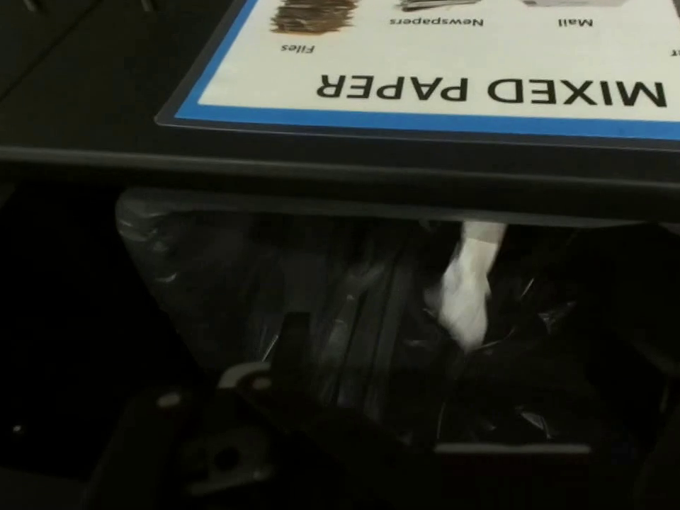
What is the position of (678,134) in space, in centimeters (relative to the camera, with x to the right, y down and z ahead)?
(13.8, -4.9, 21.0)

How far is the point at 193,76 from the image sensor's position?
0.888 feet

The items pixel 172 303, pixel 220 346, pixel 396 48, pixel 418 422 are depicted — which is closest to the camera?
pixel 396 48

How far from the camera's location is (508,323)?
1.908 ft

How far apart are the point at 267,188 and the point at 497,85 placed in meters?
0.118

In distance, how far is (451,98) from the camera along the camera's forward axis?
0.239 metres

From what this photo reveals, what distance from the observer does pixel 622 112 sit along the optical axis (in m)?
0.222

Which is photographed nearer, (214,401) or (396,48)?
(214,401)

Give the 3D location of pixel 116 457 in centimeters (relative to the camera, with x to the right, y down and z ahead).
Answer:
(-3.9, 3.5, 9.1)

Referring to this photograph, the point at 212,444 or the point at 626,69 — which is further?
the point at 626,69

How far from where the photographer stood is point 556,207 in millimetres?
207

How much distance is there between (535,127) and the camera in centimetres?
22.0

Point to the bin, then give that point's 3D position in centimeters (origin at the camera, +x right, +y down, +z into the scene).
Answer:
(351, 166), at (0.5, -3.7, 21.8)

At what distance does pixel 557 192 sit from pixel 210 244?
0.230 meters

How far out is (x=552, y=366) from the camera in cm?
54.7

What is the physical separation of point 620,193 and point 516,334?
40.2cm

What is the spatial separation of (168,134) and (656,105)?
0.217m

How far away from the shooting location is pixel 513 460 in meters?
0.092
